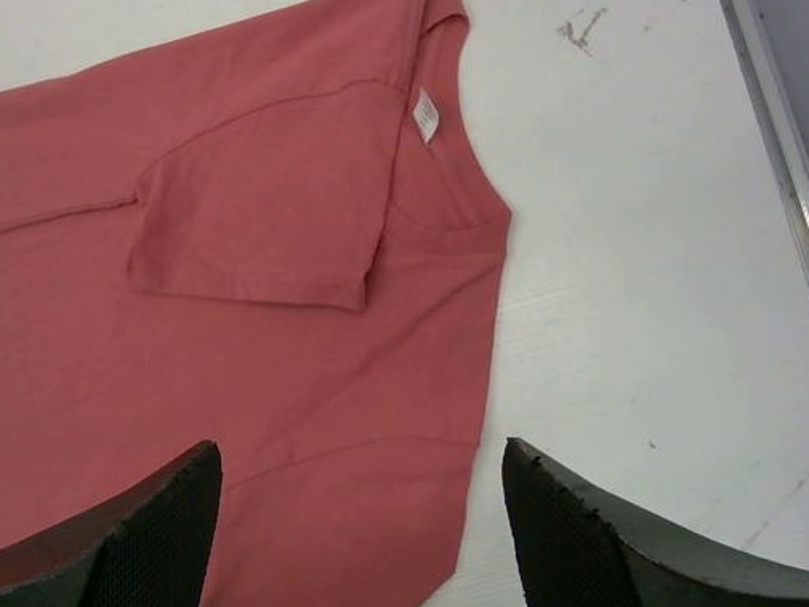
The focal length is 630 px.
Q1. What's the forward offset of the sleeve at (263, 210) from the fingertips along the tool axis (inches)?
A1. Around 12.3 in.

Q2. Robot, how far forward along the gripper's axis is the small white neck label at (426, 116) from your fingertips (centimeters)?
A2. Around 35.1 cm.

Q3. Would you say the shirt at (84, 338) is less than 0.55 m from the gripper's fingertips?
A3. Yes.

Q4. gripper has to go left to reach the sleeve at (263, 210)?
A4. Yes.

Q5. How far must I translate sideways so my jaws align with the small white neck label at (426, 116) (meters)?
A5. 0.043 m right.

